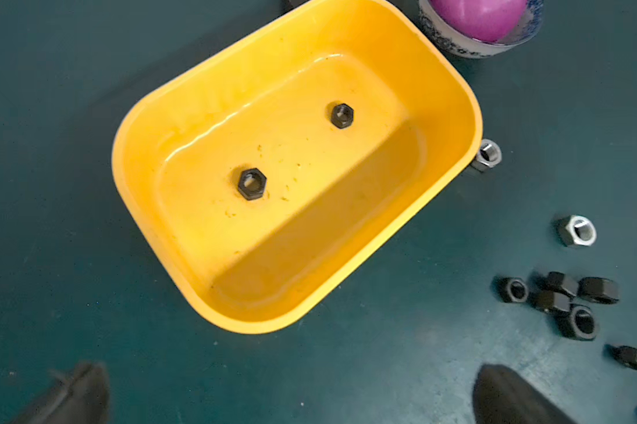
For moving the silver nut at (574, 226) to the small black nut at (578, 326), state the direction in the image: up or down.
down
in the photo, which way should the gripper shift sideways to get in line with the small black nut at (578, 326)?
right
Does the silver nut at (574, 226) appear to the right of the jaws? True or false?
True
